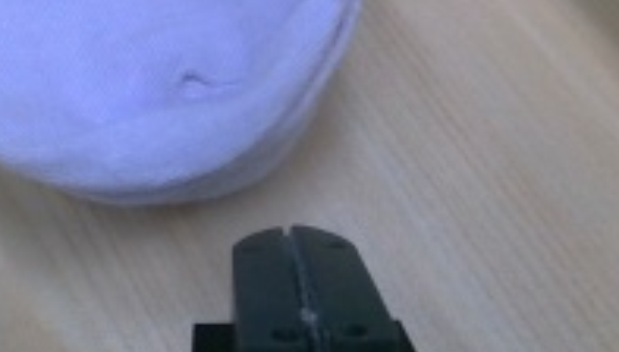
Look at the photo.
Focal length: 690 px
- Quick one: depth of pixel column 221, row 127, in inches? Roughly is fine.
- 4 inches
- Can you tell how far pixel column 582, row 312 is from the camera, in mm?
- 120 millimetres
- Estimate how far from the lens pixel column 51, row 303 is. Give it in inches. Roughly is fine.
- 4 inches
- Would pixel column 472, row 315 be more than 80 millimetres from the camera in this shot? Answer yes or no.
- yes
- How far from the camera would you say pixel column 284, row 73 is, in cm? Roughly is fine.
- 12 centimetres
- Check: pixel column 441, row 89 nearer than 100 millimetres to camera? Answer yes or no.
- no
